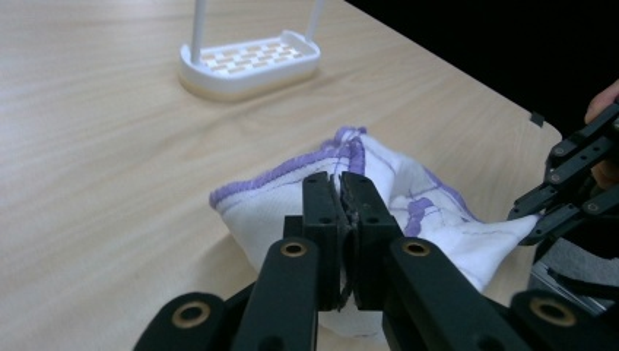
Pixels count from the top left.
1. Could you estimate how far the spot at (202,116) is from the camera in cm? Roughly is fine.
approximately 26 cm
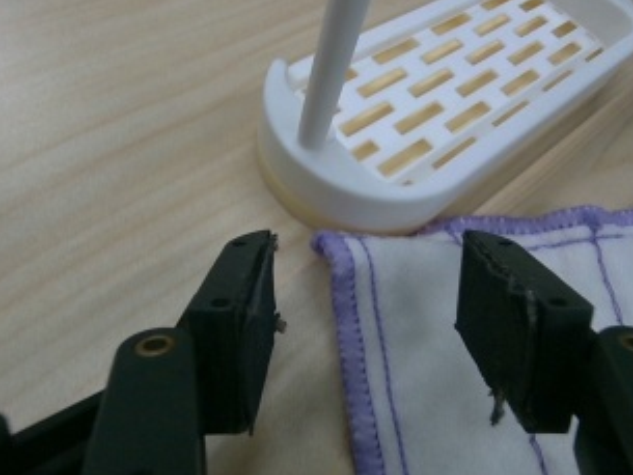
2. Could you estimate how far the spot at (169,208) is from the camera in cm? Roughly is fine.
approximately 13 cm
